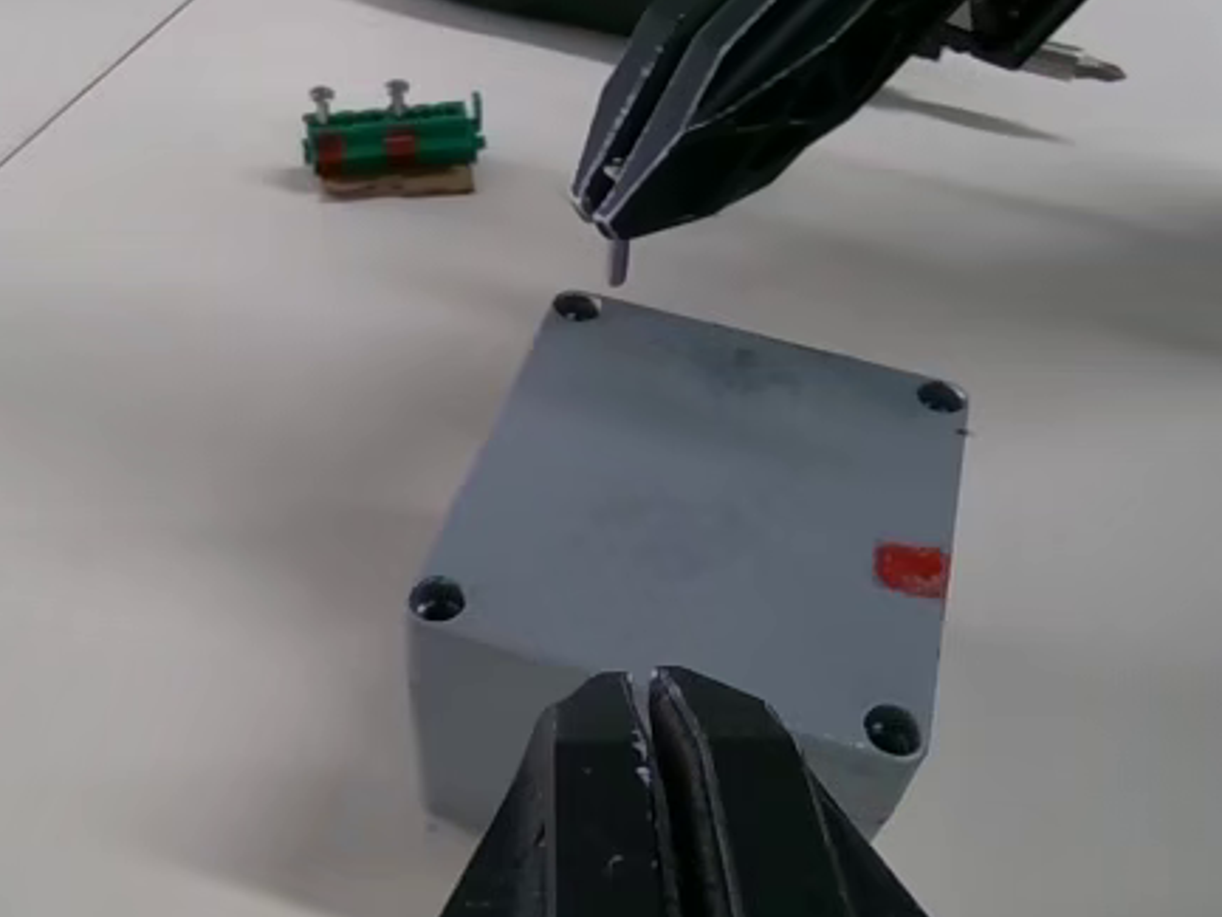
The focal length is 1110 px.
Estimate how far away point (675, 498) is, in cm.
16.6
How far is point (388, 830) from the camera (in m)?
0.193
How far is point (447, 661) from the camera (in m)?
0.156
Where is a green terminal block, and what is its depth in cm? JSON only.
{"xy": [399, 139], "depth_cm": 30.0}
